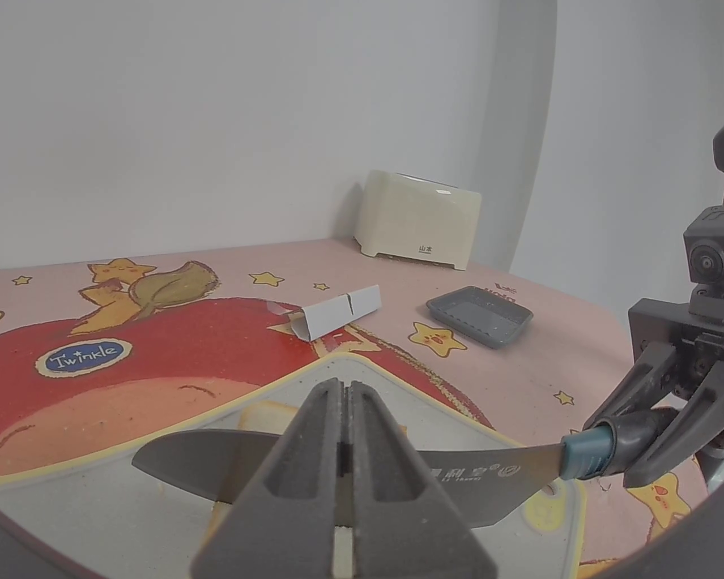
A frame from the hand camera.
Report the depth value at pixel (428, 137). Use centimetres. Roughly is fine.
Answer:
75 cm or so.
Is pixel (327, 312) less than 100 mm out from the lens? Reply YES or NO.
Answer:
NO
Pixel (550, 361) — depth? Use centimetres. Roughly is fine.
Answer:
It's 28 cm away.
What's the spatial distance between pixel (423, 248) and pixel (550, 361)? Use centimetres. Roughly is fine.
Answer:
Close to 29 cm.
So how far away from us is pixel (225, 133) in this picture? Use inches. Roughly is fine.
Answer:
It's about 12 in away.
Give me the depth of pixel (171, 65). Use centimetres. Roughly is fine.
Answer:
I'd say 21 cm.
